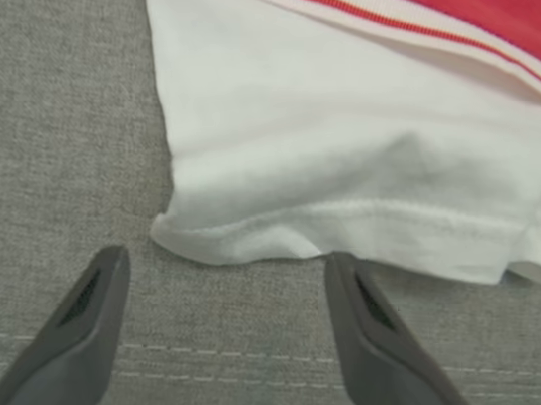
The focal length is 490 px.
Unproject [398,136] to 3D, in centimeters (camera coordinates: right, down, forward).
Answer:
(2.8, -1.4, 11.4)

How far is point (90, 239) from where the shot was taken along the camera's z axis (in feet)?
0.375

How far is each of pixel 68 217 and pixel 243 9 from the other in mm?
76

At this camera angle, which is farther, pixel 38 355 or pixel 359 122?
pixel 359 122

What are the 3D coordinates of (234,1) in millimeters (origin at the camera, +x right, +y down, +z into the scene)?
(-10, -57, 141)

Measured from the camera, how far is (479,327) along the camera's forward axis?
0.145 metres

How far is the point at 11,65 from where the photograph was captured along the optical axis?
0.118 m

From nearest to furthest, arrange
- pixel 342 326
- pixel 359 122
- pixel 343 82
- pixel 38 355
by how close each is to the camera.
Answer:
pixel 38 355
pixel 342 326
pixel 359 122
pixel 343 82

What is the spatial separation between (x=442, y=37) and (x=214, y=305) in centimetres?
10.2

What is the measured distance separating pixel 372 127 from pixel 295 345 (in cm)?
5.8

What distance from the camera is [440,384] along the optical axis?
74 mm

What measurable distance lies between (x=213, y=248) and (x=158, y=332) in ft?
0.084

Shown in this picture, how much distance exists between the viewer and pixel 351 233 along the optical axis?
126mm

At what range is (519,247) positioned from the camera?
137mm

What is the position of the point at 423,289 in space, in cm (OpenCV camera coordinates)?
(4.2, 2.4, 14.1)

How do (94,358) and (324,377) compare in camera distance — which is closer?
(94,358)

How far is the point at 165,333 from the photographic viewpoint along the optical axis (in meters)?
0.118

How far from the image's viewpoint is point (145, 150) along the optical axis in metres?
0.123

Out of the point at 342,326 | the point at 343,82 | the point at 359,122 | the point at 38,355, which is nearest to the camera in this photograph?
the point at 38,355

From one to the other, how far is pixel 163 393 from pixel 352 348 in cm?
5.9

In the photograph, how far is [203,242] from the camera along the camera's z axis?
11.5cm

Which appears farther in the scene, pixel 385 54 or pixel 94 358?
pixel 385 54

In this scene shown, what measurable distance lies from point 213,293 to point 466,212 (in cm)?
6.5
